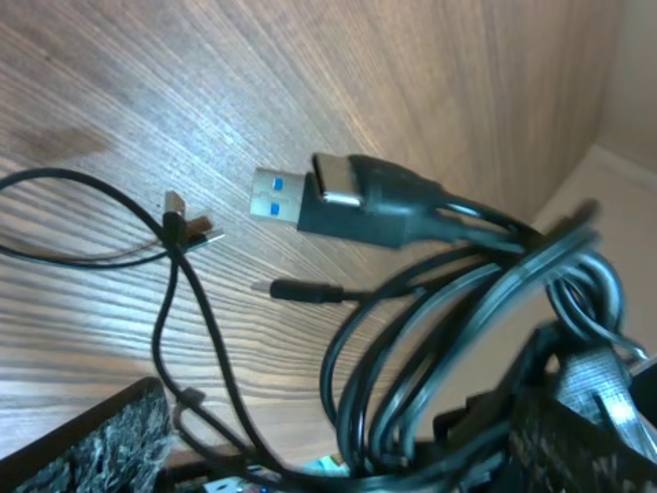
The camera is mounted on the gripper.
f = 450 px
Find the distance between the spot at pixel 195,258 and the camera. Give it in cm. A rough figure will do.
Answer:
30 centimeters
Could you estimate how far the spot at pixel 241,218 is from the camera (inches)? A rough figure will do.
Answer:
12 inches
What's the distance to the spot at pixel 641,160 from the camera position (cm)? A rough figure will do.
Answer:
79 centimeters
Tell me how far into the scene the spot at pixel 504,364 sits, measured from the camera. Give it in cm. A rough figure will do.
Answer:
81 centimeters
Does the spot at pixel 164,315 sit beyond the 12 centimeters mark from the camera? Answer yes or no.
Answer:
yes
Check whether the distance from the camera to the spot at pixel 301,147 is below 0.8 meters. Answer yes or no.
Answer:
yes
